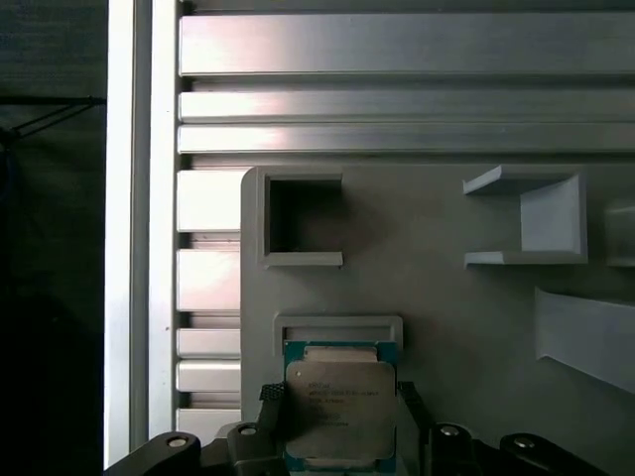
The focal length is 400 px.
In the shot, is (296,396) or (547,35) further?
(547,35)

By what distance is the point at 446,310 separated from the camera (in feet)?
0.613

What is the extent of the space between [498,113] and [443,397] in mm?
142

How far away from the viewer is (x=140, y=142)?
0.200 meters

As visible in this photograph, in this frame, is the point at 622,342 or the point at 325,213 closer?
the point at 622,342

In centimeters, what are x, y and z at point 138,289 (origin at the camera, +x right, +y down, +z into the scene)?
(-9.0, 2.4, 19.9)

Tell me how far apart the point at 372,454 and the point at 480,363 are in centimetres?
7.1

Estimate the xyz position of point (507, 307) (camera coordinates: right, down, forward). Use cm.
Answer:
(9.1, 3.1, 18.7)

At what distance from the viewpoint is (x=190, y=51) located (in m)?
0.200

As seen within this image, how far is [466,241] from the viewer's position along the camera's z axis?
0.188 metres

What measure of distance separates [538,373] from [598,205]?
0.281 ft

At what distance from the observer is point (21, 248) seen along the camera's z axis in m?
1.040

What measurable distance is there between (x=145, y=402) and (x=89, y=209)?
1008 millimetres

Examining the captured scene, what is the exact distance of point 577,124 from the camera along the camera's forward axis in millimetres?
196

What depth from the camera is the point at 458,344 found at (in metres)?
0.186

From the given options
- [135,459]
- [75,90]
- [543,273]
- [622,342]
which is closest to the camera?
[135,459]

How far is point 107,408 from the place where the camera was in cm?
19.5
